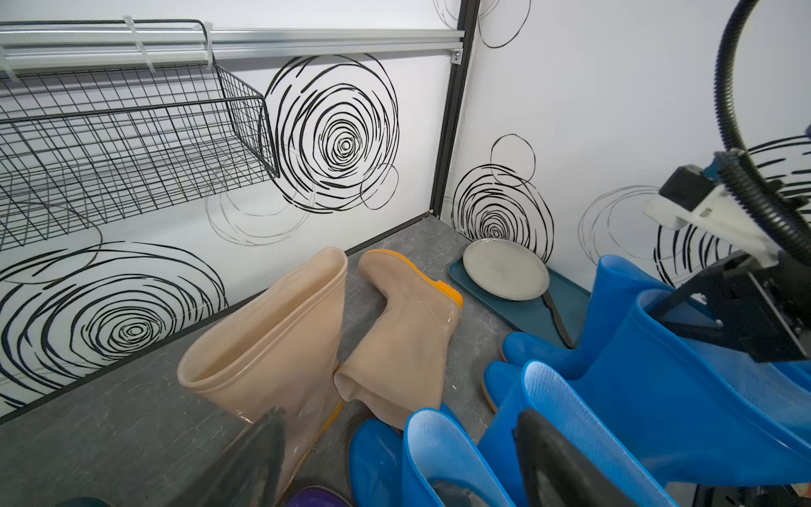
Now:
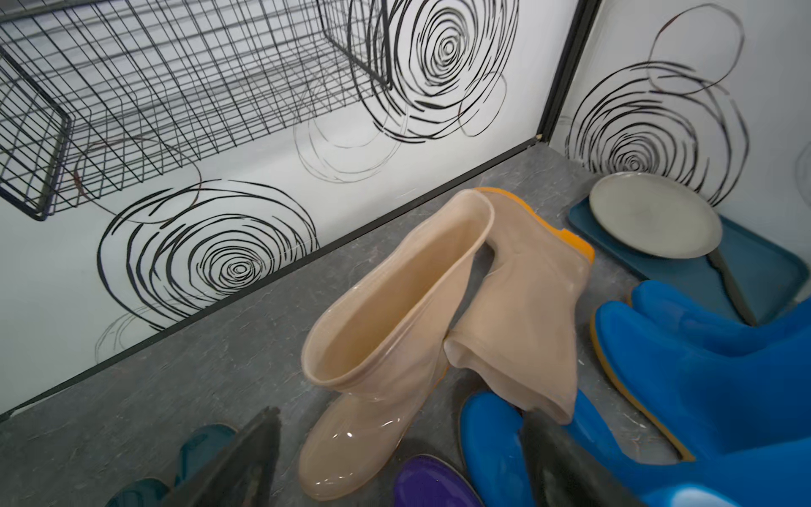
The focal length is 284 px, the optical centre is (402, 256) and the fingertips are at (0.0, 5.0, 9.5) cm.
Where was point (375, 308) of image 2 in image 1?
[249, 334]
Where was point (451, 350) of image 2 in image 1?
[342, 385]
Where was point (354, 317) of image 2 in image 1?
[228, 339]
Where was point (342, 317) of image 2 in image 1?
[216, 343]
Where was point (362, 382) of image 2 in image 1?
[228, 388]
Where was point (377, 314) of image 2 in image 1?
[249, 337]
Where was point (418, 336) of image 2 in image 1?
[288, 355]
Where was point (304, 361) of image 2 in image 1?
[180, 371]
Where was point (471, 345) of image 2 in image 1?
[357, 377]
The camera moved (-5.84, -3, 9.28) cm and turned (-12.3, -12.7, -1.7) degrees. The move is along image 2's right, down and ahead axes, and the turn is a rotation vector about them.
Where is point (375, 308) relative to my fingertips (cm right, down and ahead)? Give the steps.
Same point in image 1: (249, 334)
Lens distortion: small
Without the rotation = (249, 334) rotated by (12.3, 12.7, 1.7) degrees = (325, 264)
Shift in x = 325 - 375 = -50 px
Pixels from centre = 325 - 402 = -77 px
Depth = (focal length × move right - pixels from centre × move ahead) / shift = (284 × (-5.84) - (-77) × 9.28) / (-50) = (-1658.56 - (-714.56)) / (-50) = -944 / (-50) = 18.9 cm
Right of the camera ≈ -1.8 cm
Down from the camera ≈ 3.2 cm
From the fingertips = (right, down, depth) - fingertips = (-1.8, 3.2, 18.9) - (0.0, 5.0, 9.5) = (-1.8, -1.8, 9.4) cm
Between the fingers? no
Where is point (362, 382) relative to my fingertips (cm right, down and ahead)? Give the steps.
Same point in image 1: (228, 388)
Lens distortion: small
Without the rotation = (228, 388) rotated by (12.3, 12.7, 1.7) degrees = (311, 307)
Shift in y = 307 - 382 = -75 px
Pixels from centre = 307 - 256 = 51 px
Depth = (focal length × move down - pixels from centre × move ahead) / shift = (284 × (-3) - 51 × 9.28) / (-75) = (-852 - 473.28) / (-75) = -1325.28 / (-75) = 17.7 cm
Right of the camera ≈ -2.5 cm
Down from the camera ≈ 7.3 cm
From the fingertips = (right, down, depth) - fingertips = (-2.5, 7.3, 17.7) - (0.0, 5.0, 9.5) = (-2.5, 2.3, 8.2) cm
Between the fingers? no
